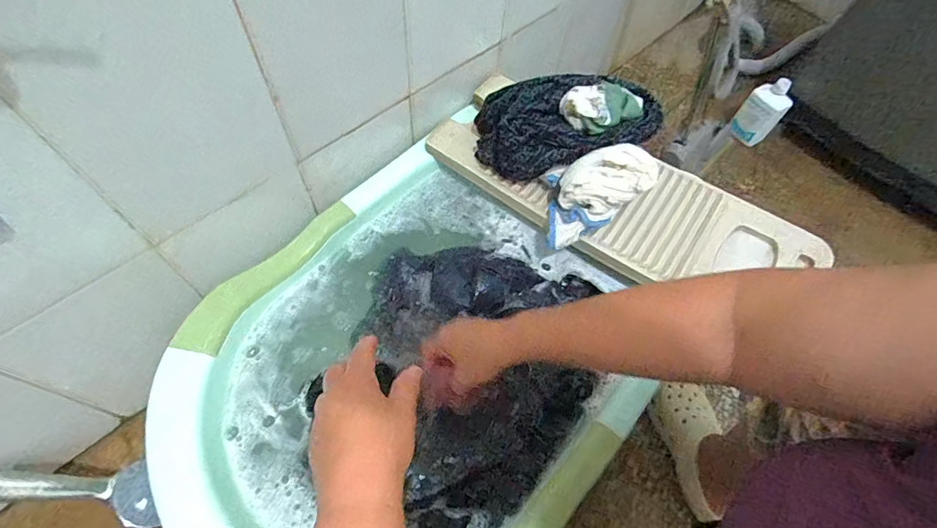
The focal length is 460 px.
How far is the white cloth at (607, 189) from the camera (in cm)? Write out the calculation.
Endpoints: (547, 217), (658, 161)
Real size ≈ 17.2 cm
Size in the image = √((658 − 547)² + (217 − 161)²) = 124 px
Distance from the camera = focal length × real size ÷ size in the image = 460 × 17.2 ÷ 124 = 63.8 cm
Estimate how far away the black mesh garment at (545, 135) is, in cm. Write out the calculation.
Endpoints: (474, 155), (653, 95)
Real size ≈ 26.9 cm
Size in the image = √((653 − 474)² + (155 − 95)²) = 189 px
Distance from the camera = focal length × real size ÷ size in the image = 460 × 26.9 ÷ 189 = 65.5 cm
